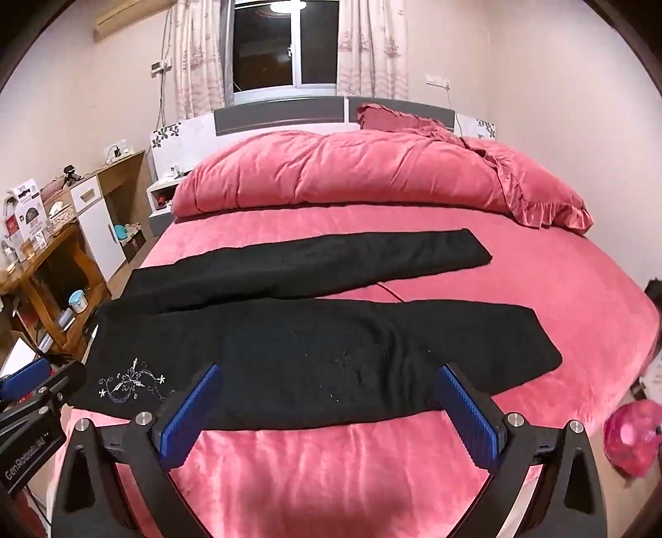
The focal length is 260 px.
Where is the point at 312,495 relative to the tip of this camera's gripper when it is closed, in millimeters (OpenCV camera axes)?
(-18, 172, 65)

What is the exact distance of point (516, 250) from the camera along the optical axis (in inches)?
21.44

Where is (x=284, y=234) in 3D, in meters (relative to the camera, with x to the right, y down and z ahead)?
(-0.105, -0.128, 0.596)

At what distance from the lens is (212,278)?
395 mm

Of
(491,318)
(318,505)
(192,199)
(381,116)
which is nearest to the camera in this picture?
(318,505)

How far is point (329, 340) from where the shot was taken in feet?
1.11

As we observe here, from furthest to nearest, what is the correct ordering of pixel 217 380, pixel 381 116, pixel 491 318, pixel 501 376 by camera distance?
pixel 381 116
pixel 491 318
pixel 501 376
pixel 217 380

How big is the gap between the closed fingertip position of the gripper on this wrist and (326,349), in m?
0.20

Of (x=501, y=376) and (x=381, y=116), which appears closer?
(x=501, y=376)

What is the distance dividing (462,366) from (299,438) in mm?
224

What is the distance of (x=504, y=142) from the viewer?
158.3cm

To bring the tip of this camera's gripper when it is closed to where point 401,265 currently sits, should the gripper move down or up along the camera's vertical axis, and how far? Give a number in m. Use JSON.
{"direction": "up", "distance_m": 0.078}

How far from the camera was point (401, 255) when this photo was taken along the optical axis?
468mm

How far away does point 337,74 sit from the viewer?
134.6 cm

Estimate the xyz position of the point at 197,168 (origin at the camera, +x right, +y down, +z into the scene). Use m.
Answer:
(-0.402, -0.369, 0.646)

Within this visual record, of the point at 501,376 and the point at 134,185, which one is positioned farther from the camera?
the point at 134,185

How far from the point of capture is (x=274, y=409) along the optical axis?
269 millimetres

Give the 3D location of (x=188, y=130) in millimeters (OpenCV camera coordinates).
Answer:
(-1020, -1147, 1389)

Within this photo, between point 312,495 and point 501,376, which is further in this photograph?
point 501,376

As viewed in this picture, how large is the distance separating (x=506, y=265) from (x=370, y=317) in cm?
38.8

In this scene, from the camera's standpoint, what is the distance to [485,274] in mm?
462

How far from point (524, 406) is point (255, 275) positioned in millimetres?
454

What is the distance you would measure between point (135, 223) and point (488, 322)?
8.324ft

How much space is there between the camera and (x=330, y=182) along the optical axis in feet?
2.23

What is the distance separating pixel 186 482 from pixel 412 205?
843mm

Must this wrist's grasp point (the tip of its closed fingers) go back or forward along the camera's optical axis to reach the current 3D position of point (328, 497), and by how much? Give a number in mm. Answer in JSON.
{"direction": "forward", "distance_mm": 64}

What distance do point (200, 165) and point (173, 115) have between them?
1424 mm
